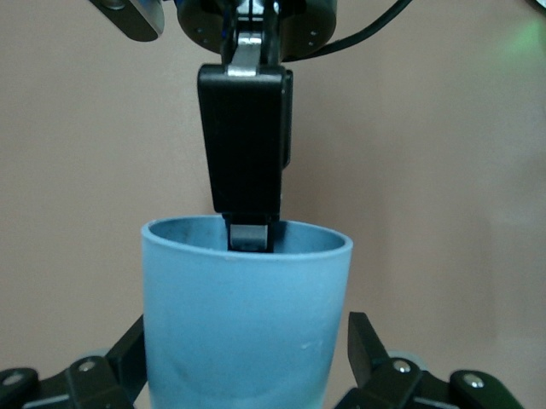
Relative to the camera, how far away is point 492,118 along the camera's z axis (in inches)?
20.38

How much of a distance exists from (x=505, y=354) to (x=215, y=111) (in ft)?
1.773

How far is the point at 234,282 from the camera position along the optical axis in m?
0.107

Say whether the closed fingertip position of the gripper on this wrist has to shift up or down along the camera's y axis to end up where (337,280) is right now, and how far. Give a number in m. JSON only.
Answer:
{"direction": "up", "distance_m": 0.034}

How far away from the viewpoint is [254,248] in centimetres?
18.1

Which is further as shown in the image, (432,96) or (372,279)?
(432,96)

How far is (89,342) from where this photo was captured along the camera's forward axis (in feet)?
1.326

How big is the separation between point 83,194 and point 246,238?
348mm

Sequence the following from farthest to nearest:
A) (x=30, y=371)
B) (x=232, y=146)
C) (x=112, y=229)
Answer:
1. (x=112, y=229)
2. (x=232, y=146)
3. (x=30, y=371)

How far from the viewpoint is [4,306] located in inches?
15.72

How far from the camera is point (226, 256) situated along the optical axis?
0.348ft

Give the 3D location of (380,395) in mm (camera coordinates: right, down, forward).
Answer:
(28, 50, 87)

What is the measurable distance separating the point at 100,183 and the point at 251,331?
401mm

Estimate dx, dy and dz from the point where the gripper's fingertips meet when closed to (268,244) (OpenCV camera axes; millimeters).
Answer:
(6, -42, 16)

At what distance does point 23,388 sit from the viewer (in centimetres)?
9.4

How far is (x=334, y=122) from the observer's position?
48.4 centimetres

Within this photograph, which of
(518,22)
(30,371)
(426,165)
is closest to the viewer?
(30,371)

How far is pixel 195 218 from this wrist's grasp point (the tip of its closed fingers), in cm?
6.7

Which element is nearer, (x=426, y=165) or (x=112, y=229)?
(x=112, y=229)

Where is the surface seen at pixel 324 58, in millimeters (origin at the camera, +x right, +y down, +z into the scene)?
(74, -226, 497)

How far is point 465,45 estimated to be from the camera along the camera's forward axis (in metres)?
0.531

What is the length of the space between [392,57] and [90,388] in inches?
22.00

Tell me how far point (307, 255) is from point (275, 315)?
23 millimetres

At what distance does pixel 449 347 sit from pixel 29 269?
0.563 metres

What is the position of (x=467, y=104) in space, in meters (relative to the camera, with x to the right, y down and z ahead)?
(0.301, -0.164, 0.516)

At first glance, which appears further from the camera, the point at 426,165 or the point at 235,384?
the point at 426,165

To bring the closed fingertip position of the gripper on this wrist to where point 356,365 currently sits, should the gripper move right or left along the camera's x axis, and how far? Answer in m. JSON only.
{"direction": "right", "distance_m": 0.044}
